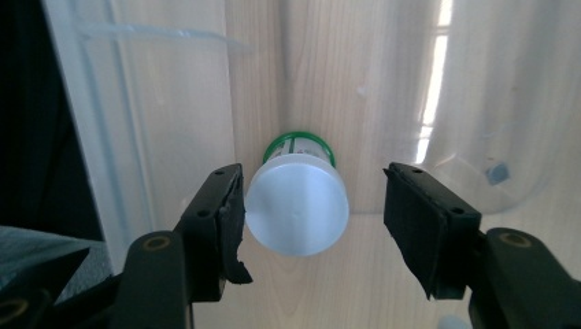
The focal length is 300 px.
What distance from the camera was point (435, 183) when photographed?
8.5 cm

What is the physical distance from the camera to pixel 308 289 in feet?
0.642

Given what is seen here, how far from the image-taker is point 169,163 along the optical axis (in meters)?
0.170

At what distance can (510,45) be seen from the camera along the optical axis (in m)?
0.144

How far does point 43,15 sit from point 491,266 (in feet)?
0.881

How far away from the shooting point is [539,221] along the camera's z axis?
0.176m

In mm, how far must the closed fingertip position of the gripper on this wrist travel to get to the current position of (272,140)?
57

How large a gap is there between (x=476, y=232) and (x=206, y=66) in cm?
13.7

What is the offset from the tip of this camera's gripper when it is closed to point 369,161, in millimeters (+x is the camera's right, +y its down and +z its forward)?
(35, -8, 53)

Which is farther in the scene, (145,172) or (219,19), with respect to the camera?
(145,172)

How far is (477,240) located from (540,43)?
0.132 metres

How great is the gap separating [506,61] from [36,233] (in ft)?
1.260

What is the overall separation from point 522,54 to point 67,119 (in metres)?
0.298

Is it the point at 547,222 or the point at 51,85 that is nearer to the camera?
the point at 547,222

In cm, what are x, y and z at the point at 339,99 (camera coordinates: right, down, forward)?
(2.6, -3.4, 15.5)

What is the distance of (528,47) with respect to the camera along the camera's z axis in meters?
0.144

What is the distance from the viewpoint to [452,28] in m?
0.142

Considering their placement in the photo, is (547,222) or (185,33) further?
(547,222)

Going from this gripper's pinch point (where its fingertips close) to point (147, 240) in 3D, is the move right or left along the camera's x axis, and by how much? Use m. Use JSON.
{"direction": "left", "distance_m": 0.038}

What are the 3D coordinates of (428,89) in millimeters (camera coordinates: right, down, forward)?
(71, -38, 152)

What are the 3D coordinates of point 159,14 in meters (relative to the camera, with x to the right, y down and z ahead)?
(-0.064, -0.074, 0.145)

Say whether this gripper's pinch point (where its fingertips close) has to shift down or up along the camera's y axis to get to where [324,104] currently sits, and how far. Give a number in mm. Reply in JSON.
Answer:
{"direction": "up", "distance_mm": 38}

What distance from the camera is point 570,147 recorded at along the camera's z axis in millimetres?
160

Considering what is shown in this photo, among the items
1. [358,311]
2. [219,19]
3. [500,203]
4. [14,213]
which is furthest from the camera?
[14,213]

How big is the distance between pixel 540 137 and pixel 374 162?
0.089 meters

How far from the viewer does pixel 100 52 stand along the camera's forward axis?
0.152m

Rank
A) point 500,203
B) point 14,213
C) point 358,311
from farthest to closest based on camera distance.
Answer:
point 14,213, point 358,311, point 500,203
